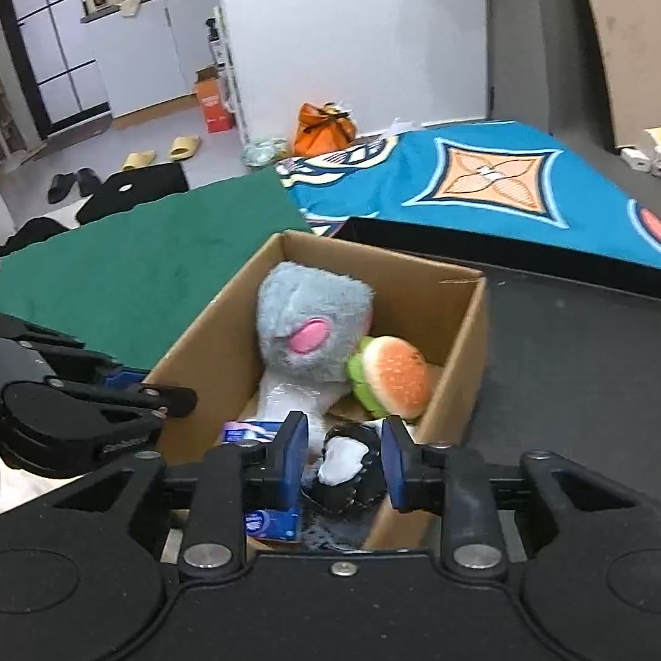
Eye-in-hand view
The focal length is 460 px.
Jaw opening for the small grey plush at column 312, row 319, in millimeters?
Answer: 66
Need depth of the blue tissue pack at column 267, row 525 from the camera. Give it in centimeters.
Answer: 23.4
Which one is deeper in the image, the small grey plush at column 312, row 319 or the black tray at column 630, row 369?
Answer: black tray
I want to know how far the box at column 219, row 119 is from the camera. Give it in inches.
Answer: 75.8
